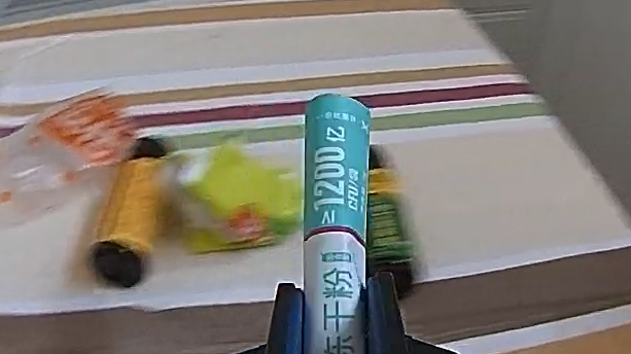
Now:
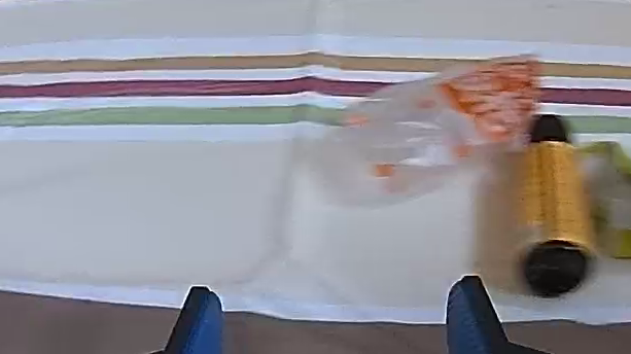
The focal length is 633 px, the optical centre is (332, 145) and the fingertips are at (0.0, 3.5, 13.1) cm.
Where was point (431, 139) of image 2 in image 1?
[43, 168]
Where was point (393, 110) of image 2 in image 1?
[13, 148]
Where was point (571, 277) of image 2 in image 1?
[132, 270]
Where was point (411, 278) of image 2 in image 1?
[21, 280]
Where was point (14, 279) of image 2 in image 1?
out of view
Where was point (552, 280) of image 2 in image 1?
[120, 274]
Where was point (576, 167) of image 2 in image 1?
[153, 178]
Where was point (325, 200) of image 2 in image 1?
out of view
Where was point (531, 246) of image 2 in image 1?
[93, 247]
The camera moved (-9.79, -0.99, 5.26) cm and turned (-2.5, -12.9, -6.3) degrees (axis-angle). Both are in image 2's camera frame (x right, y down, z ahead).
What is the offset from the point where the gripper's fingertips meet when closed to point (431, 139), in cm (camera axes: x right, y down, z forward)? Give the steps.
Match in image 1: (43, 168)
Lens distortion: too large to triangulate
Depth by eye: about 21.7 cm
Right of the camera = (x - centre x) * depth / focal length = (431 - 332) * 21.7 / 633 = 3.4 cm
Down from the camera = (y - centre y) * depth / focal length = (139 - 145) * 21.7 / 633 = -0.2 cm
From the fingertips = (right, down, depth) - fingertips = (3.4, -0.2, 21.7) - (0.0, 3.5, 13.1) = (3.4, -3.7, 8.6) cm
If I closed now, would that point be between the fingertips? no
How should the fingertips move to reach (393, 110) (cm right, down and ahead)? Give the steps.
Match in image 1: (13, 148)
Lens distortion: too large to triangulate
Depth by eye: about 21.5 cm
Right of the camera = (x - centre x) * depth / focal length = (393 - 332) * 21.5 / 633 = 2.1 cm
Down from the camera = (y - centre y) * depth / focal length = (110 - 145) * 21.5 / 633 = -1.2 cm
From the fingertips = (right, down, depth) - fingertips = (2.1, -1.2, 21.5) - (0.0, 3.5, 13.1) = (2.1, -4.7, 8.4) cm
If I closed now, would that point be between the fingertips? no
